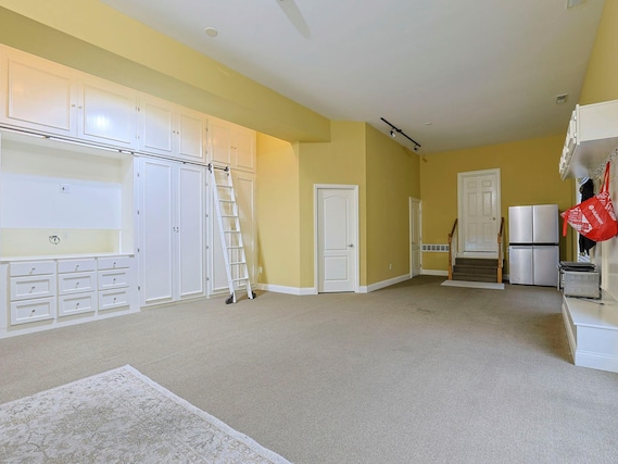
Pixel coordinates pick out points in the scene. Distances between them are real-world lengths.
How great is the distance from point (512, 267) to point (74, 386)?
7.55 m

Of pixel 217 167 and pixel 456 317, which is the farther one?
pixel 217 167

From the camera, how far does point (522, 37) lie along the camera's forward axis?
3450 mm

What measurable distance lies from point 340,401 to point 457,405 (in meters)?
0.73

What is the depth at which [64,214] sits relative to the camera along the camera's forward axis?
440cm

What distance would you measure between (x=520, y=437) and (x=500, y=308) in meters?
3.45

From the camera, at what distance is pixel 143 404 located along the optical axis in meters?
2.09

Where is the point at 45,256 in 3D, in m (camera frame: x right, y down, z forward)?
(-3.13, 0.30, 3.86)

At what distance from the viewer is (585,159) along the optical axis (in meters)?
3.39

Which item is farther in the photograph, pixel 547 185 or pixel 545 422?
pixel 547 185

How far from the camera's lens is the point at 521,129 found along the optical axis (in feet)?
21.5

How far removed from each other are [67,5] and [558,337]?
5.44m

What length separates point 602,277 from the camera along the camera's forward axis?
365 centimetres

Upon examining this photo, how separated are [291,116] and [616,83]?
3685 millimetres

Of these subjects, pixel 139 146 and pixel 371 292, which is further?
pixel 371 292

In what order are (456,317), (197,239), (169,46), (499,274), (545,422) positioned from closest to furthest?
(545,422) < (169,46) < (456,317) < (197,239) < (499,274)

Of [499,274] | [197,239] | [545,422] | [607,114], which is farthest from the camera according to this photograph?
[499,274]

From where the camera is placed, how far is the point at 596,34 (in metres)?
3.38

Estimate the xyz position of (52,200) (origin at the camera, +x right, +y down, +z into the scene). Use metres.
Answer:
(-3.39, -0.42, 4.29)

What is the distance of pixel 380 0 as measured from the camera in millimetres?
2913

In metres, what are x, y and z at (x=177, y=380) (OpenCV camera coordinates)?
(-0.98, 1.11, 2.43)

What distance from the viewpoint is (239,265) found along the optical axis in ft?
19.4

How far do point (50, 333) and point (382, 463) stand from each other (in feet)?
12.9
